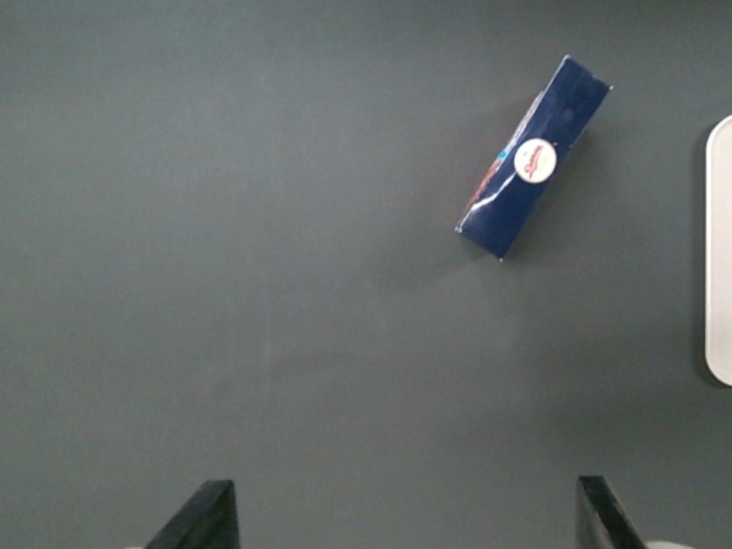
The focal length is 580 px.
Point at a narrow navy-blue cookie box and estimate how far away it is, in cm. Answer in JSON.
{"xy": [507, 194], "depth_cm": 44.4}
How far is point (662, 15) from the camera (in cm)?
54.1
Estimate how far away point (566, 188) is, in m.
0.557
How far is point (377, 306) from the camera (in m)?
0.566
